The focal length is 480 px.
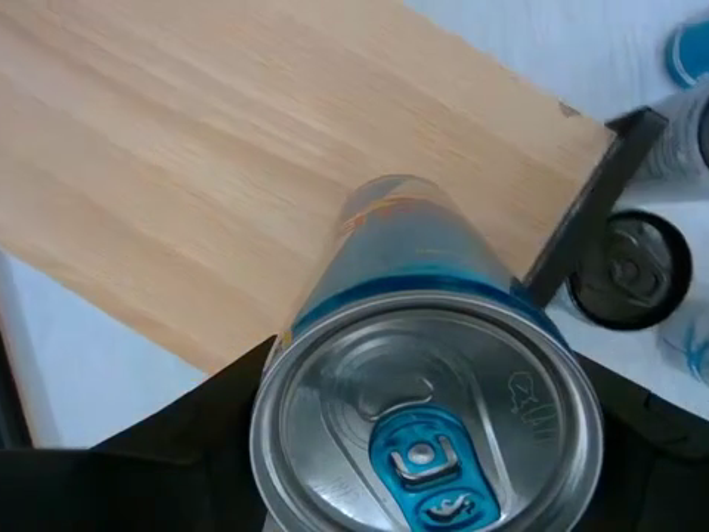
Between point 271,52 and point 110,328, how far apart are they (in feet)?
0.91

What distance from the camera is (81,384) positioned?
390mm

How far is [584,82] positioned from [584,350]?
0.660 ft

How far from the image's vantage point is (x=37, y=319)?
1.269 ft

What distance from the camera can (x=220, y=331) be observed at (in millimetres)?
231

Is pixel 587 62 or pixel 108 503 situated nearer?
pixel 108 503

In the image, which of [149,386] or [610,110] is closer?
[610,110]

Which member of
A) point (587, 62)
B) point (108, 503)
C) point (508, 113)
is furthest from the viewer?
point (587, 62)

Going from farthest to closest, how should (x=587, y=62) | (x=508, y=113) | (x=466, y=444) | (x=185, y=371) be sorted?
1. (x=185, y=371)
2. (x=587, y=62)
3. (x=508, y=113)
4. (x=466, y=444)

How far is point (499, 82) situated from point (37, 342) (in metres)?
0.40

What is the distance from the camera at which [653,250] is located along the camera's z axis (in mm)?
206

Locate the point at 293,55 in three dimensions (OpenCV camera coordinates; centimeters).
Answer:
(-2.8, -9.6, 21.8)

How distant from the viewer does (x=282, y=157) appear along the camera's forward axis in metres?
0.22

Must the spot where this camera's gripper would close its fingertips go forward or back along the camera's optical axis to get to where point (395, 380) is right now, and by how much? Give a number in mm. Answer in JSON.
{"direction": "back", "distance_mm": 36}

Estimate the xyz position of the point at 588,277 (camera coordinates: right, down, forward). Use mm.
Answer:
(104, 5, 212)

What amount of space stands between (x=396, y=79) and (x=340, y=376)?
0.18 meters

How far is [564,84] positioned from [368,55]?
206 mm

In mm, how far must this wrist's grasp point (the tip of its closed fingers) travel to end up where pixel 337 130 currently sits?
138

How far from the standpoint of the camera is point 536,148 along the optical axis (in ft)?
0.70

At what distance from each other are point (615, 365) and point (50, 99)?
1.328 feet

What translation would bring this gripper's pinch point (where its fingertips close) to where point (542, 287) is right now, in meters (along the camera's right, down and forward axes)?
(0.064, -0.012, 0.075)

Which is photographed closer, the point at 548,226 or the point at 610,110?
the point at 548,226

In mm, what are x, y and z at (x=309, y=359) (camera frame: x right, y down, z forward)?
(-7, 14, 72)

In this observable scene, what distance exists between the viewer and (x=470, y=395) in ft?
0.24

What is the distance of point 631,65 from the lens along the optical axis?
34.9 centimetres

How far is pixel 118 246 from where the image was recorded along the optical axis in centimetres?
23.0

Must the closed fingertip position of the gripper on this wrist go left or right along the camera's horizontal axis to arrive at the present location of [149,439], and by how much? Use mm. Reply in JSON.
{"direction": "left", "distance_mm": 35}
